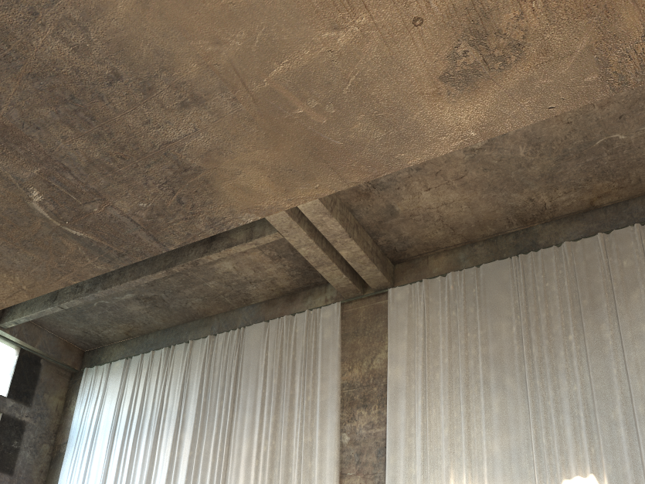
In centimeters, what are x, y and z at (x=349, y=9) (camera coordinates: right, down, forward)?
(12, -98, 310)

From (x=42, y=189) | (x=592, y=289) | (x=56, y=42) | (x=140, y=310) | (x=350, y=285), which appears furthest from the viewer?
(x=140, y=310)

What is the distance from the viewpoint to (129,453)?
585 inches

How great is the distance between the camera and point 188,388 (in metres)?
15.1

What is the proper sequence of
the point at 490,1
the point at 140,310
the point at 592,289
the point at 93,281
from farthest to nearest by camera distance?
the point at 140,310
the point at 93,281
the point at 592,289
the point at 490,1

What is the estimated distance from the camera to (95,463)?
1530cm

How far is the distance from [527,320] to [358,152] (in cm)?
880

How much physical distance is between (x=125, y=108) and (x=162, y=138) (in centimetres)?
25

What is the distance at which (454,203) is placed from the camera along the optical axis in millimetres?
12563

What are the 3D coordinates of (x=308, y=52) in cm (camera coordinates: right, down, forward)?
(-6, -85, 328)

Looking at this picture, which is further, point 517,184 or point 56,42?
point 517,184

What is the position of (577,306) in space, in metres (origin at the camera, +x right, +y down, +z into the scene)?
(4.29, 1.08, 11.43)

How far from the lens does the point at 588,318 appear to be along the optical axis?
36.6 feet

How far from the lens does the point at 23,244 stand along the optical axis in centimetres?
461

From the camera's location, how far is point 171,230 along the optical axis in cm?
441

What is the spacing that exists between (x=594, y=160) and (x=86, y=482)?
12.6m

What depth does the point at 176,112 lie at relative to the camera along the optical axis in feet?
11.8

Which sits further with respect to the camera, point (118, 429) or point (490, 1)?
point (118, 429)

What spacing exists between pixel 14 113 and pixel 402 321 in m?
10.1

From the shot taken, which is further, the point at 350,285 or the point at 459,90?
the point at 350,285

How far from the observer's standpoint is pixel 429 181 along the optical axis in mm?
12120

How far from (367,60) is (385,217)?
31.9 ft

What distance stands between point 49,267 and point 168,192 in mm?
1321
